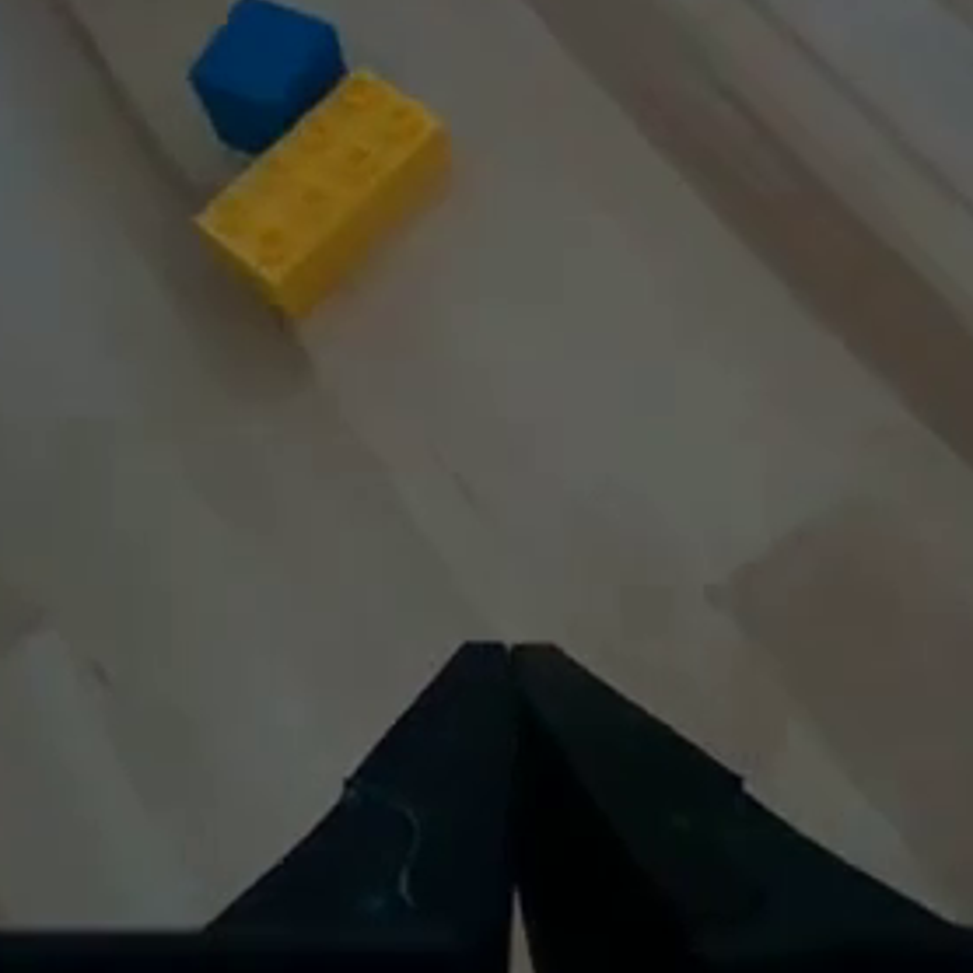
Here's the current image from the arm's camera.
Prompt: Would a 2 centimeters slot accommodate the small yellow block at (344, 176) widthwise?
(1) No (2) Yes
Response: 1

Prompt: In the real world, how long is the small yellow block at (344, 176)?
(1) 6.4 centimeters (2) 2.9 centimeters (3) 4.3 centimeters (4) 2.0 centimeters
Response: 1

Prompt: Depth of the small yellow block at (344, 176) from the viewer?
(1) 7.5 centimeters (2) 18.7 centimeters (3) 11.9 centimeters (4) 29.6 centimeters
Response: 4

